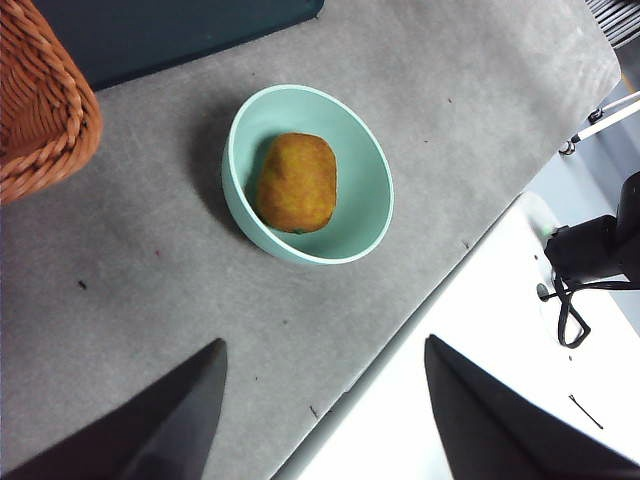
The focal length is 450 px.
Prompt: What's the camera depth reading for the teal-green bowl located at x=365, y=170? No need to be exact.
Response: Approx. 334 millimeters

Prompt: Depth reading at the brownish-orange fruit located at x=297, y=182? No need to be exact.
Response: Approx. 290 millimeters

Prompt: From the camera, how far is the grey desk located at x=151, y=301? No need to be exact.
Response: Approx. 262 millimeters

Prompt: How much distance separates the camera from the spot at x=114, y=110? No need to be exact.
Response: Approx. 283 millimeters

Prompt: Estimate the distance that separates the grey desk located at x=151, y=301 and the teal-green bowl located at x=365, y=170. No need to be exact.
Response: Approx. 171 millimeters

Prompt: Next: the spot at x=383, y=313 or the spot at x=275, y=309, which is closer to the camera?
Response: The spot at x=275, y=309

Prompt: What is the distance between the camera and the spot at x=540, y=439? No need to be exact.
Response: Approx. 74 millimeters

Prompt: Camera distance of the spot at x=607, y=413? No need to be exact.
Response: Approx. 466 millimeters

